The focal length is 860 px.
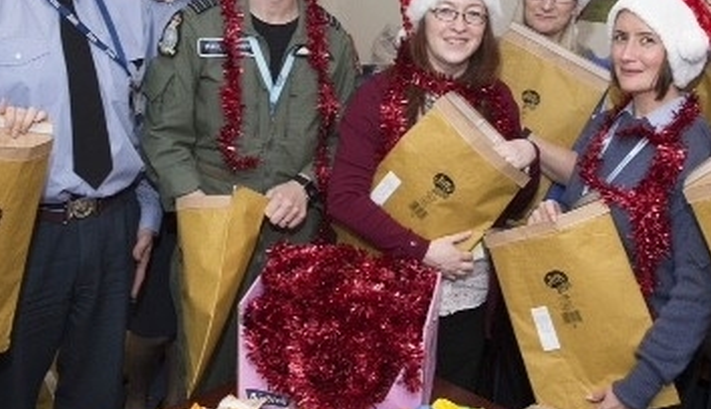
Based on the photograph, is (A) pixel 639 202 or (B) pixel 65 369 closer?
(A) pixel 639 202

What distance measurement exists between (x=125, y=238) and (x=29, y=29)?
576mm

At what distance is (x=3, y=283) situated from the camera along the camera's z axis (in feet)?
5.55

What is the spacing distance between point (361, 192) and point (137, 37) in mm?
763

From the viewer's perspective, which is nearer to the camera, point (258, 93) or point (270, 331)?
point (270, 331)

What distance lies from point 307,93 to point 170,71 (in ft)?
1.18

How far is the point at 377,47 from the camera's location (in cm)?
332

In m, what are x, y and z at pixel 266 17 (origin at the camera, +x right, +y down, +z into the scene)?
(-0.24, -0.50, 2.24)

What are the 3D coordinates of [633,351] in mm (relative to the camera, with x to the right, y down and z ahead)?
(571, 301, 1795)

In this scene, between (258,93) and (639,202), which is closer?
(639,202)

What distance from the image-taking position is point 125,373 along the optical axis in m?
2.89

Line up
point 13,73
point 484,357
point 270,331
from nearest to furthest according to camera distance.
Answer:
point 270,331, point 13,73, point 484,357

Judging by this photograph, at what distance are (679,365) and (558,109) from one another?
832 mm

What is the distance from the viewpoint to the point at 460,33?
2.11m

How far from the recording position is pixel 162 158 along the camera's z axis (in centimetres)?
216

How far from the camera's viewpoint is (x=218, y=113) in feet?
7.26

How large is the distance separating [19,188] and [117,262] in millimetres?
625

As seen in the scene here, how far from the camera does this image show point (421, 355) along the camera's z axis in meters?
1.64

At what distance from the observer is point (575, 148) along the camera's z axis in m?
2.26

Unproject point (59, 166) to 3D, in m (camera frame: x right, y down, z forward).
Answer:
(-0.71, -0.09, 2.03)

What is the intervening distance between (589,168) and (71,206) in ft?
4.03

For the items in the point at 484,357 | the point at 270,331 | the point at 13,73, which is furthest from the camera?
the point at 484,357

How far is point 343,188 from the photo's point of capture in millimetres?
2081
